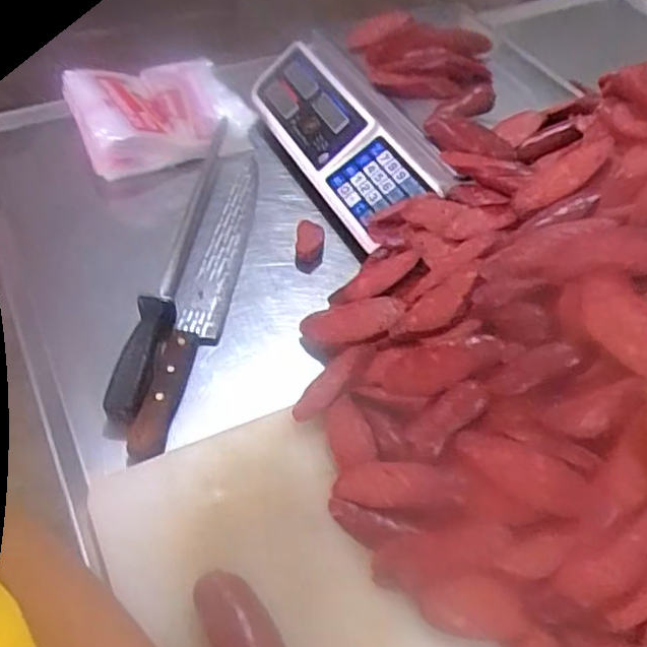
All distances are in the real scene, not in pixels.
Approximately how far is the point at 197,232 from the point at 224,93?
205mm

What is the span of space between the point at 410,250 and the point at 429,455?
201mm

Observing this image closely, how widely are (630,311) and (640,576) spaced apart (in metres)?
0.18

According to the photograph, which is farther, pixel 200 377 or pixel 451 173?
pixel 451 173

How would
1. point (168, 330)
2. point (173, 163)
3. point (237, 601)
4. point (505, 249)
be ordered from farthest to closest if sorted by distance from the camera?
point (173, 163), point (168, 330), point (505, 249), point (237, 601)

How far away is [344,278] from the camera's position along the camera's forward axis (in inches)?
27.29

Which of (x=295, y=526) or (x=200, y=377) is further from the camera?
(x=200, y=377)

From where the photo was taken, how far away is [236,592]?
0.45 meters

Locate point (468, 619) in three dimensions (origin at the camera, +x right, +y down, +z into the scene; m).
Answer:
(0.097, 0.198, 0.456)

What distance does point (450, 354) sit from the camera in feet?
1.73

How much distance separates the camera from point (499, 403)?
1.683ft

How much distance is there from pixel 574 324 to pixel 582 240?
75 mm

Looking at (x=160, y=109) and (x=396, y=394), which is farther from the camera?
(x=160, y=109)

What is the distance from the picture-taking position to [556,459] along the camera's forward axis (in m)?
0.47

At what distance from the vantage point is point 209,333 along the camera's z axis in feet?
2.09

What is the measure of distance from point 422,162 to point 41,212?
414 mm

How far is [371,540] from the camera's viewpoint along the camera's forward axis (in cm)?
49.6

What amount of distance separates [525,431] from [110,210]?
0.51 m

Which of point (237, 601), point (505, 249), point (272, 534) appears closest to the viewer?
point (237, 601)

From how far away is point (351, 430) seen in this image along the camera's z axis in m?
0.55

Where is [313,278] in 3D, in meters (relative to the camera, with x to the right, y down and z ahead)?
(-0.010, -0.046, 0.697)

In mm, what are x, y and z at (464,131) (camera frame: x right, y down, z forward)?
(140, -190, 673)

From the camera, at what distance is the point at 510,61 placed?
0.77 metres
